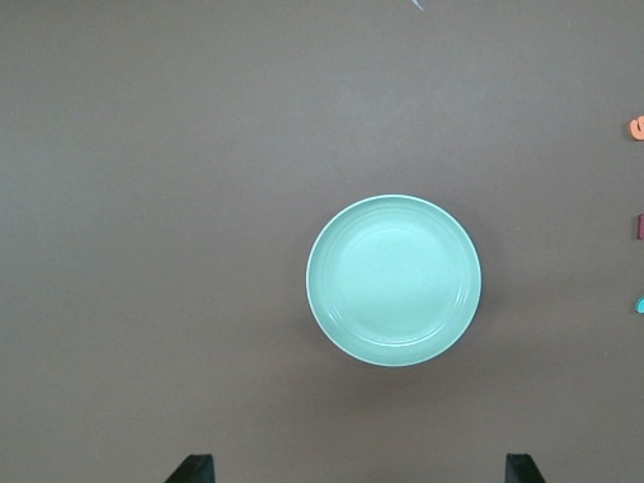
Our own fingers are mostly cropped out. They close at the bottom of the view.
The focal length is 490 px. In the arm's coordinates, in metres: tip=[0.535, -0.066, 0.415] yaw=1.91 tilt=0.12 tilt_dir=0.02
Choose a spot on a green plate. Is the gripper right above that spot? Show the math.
Green plate: at (393, 267)
Where the gripper would land: (396, 261)
Gap right in the picture ≈ -0.005 m
Gap up in the picture ≈ -0.008 m
Picture right, in the arm's axes = (cos(yaw), sin(yaw)) = (cos(1.91), sin(1.91)) = (-0.333, 0.943)
Picture up, in the arm's axes = (-sin(yaw), cos(yaw)) = (-0.943, -0.333)
Move = gap right * picture right + gap up * picture up = -0.005 * (-0.333, 0.943) + (-0.008) * (-0.943, -0.333) = (0.009, -0.002) m
New position = tip + move = (0.535, -0.066) + (0.009, -0.002) = (0.544, -0.068) m
Distance to move = sqrt(0.009^2 + (-0.002)^2) = 0.009 m
Lined up (within 0.02 m)? 0.009 < 0.02, so yes
